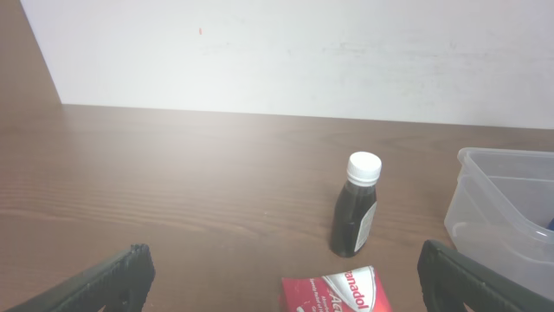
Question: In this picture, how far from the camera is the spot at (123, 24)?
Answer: About 54.1 cm from the camera.

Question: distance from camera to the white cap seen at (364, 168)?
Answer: I'd estimate 25.3 cm.

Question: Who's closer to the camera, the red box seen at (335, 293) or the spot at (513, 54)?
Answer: The red box seen at (335, 293) is closest.

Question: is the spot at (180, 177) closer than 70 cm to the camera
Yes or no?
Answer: yes

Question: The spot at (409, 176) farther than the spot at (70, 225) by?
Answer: It's 9.9 cm farther away.

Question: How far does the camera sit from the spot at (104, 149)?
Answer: I'd say 48.7 cm.

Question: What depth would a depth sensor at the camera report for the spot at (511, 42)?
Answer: Roughly 49.0 cm from the viewpoint.

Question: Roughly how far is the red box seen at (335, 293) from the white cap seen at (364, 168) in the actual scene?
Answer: roughly 10.8 cm

